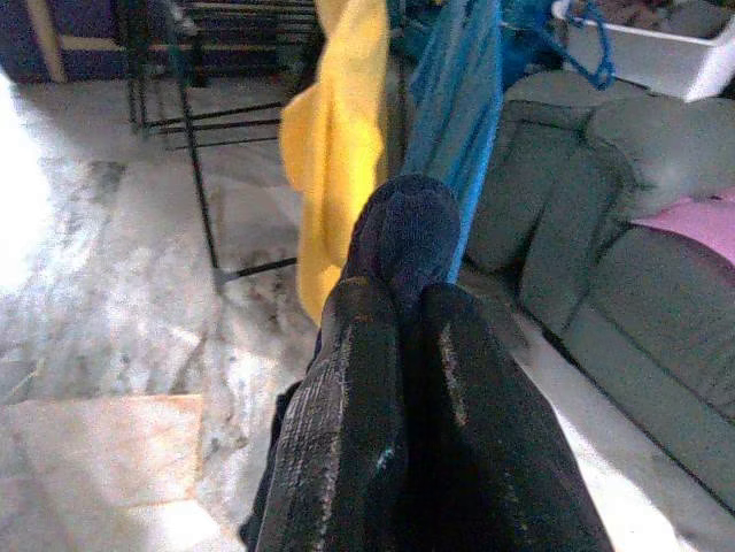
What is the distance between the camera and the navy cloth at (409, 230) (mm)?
92mm
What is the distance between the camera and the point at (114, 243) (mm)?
1209mm
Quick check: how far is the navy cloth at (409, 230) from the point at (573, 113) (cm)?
102.2cm
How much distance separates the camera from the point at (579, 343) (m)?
1.097m
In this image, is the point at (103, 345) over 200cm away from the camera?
nope
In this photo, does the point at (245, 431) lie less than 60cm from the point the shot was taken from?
nope
